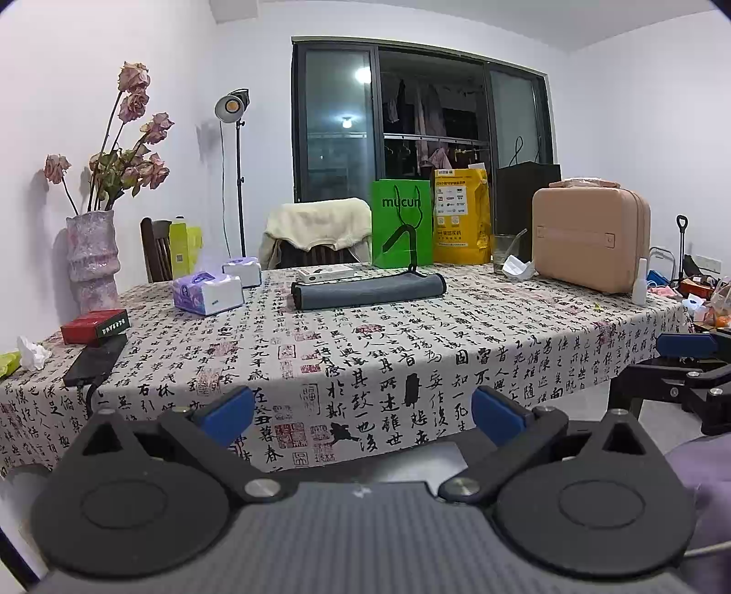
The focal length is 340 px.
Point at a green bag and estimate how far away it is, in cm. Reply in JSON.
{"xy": [402, 224], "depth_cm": 99.1}
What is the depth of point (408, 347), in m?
0.422
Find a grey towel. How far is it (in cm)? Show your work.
Position in the image: (368, 291)
Edge pixels: (293, 297), (445, 283)
Span in the image = sqrt((445 - 293)**2 + (297 - 283)**2) = 153 px
Actual span ~ 29.1 cm
Distance from the camera = focal length * actual span / span in the image = 340 * 29.1 / 153 = 64.7 cm
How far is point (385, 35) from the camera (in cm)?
202.8
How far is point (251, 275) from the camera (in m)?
0.816
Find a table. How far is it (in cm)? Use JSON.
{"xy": [411, 357], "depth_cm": 39.2}
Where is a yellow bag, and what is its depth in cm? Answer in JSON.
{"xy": [462, 224], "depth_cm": 100.6}
